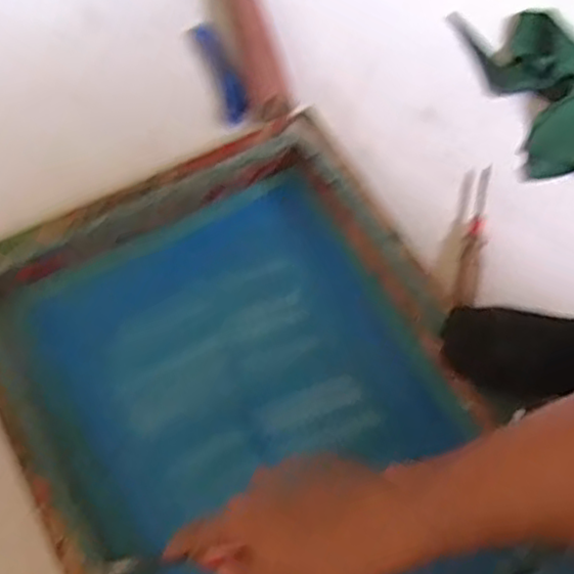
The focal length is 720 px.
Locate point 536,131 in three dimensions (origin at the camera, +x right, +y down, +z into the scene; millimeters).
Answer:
(248, -155, 718)

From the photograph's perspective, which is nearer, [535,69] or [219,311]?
[219,311]

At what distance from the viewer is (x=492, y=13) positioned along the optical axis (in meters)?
0.79

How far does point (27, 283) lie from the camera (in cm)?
58.8

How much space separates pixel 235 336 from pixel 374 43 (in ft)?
1.24

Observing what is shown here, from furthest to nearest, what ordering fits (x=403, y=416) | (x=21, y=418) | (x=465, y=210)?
1. (x=465, y=210)
2. (x=403, y=416)
3. (x=21, y=418)

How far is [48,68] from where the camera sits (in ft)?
2.42

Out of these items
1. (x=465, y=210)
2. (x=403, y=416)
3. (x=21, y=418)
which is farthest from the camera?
(x=465, y=210)

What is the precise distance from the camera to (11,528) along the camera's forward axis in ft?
1.77

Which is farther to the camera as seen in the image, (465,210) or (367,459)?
(465,210)

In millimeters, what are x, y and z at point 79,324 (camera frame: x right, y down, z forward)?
(-172, 31, 588)

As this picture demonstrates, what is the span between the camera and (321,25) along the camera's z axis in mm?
772

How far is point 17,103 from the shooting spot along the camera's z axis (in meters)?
0.71

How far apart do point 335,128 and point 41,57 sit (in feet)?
1.06

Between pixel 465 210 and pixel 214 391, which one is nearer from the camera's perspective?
pixel 214 391

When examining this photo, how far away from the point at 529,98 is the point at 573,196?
0.372ft

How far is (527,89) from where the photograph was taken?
73.3cm

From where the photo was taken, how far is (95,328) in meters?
0.59

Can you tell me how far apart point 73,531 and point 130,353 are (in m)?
0.15

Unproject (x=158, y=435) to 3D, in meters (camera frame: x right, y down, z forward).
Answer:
(-0.103, 0.119, 0.571)

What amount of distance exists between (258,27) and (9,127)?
27.2 centimetres

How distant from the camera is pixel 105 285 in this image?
0.60 metres

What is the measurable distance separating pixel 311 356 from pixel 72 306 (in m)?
0.21
